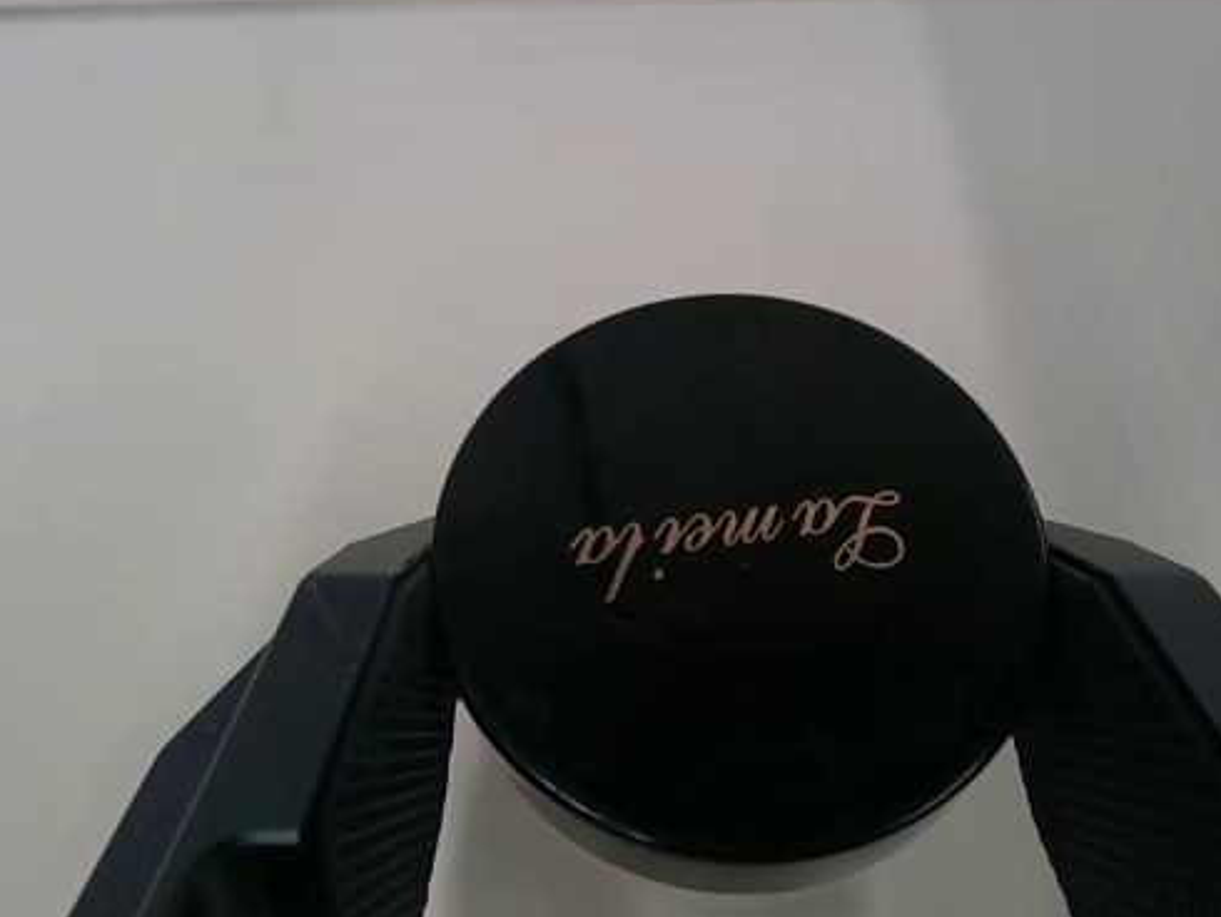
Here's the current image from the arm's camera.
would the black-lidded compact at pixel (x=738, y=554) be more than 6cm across No
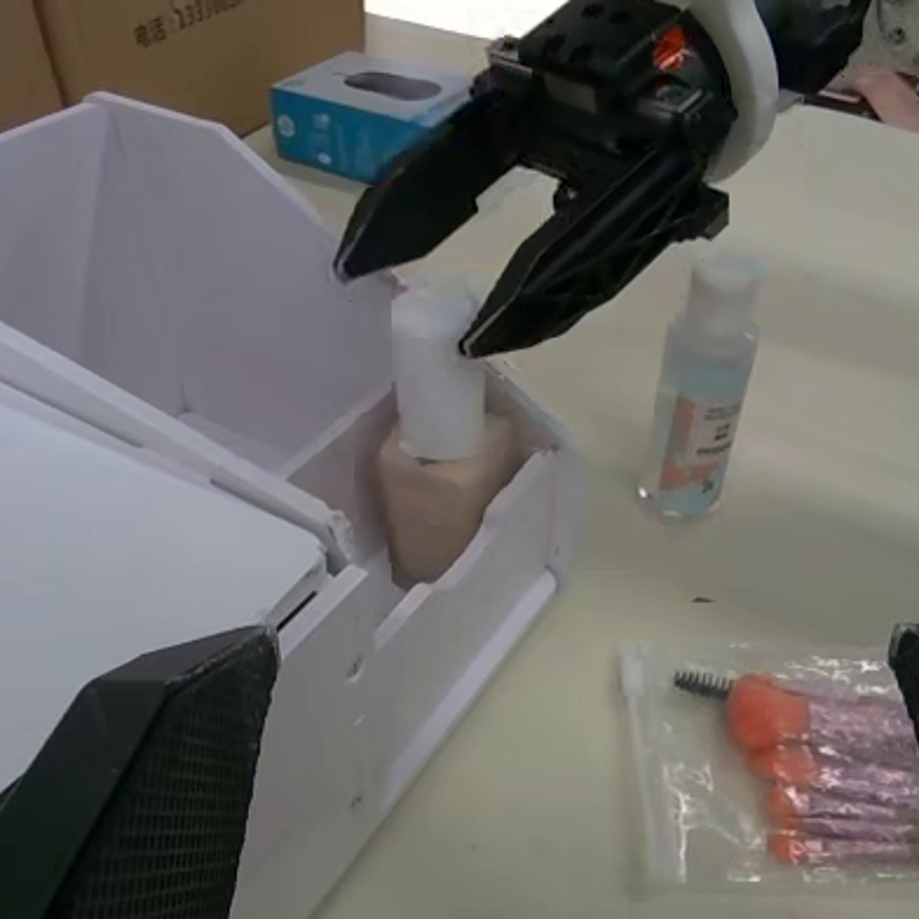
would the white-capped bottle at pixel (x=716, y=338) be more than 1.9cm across Yes
